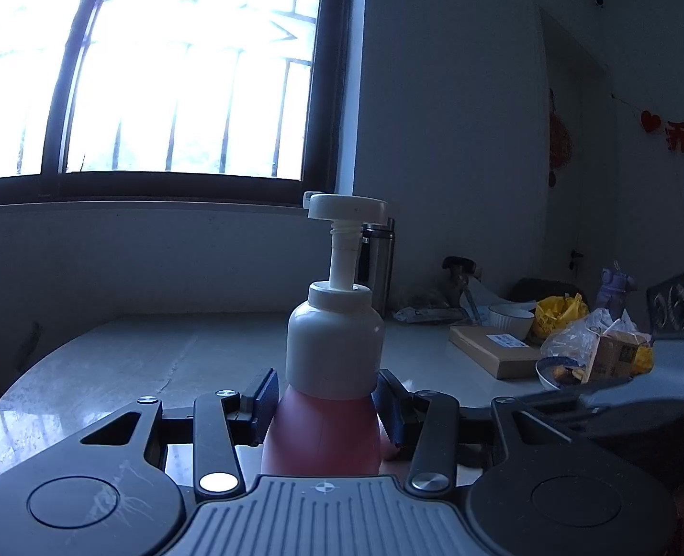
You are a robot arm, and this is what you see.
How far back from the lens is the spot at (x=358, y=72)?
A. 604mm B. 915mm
B. 915mm

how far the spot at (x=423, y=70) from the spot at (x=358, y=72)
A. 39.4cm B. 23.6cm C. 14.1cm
B. 23.6cm

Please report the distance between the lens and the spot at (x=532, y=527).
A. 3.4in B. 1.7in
B. 1.7in

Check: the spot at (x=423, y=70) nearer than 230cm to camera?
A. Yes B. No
A. Yes

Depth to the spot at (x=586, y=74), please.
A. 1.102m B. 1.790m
B. 1.790m

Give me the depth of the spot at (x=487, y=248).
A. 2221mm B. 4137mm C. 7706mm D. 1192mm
D. 1192mm

